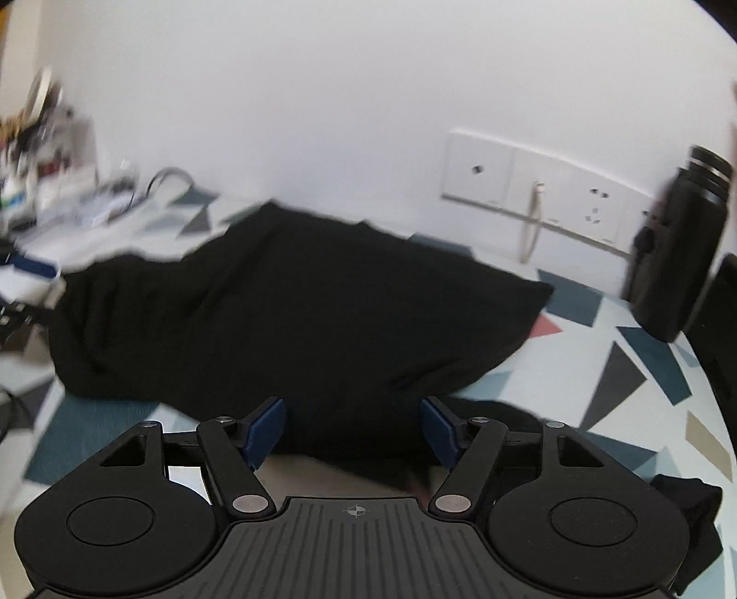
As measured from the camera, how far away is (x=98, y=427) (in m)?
0.167

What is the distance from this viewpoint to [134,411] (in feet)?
0.583

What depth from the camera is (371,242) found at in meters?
0.384

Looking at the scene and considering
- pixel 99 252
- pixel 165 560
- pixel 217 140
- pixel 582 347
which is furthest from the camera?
pixel 217 140

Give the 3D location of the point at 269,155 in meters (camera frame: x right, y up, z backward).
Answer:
(-0.133, 0.261, -0.490)

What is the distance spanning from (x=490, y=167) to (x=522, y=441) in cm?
39.1

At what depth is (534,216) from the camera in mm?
381

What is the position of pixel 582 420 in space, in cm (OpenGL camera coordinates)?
(16.7, -7.2, -20.3)

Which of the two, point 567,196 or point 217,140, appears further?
point 217,140

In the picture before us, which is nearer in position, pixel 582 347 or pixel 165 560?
pixel 165 560

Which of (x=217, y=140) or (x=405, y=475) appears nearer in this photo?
(x=405, y=475)

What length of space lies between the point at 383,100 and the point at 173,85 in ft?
1.382

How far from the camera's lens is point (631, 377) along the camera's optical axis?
239 mm

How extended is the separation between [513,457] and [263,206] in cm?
48.1

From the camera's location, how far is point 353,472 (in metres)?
0.167

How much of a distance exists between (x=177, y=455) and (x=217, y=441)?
0.048ft

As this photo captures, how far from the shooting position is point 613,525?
0.040m

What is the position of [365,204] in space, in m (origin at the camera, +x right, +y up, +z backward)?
(0.018, 0.167, -0.474)

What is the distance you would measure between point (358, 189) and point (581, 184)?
30.6 cm

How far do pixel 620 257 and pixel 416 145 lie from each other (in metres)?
0.313

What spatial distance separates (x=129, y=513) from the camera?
1.82 inches

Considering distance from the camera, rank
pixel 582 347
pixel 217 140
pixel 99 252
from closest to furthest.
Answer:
pixel 582 347, pixel 99 252, pixel 217 140

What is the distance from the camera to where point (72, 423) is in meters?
0.166
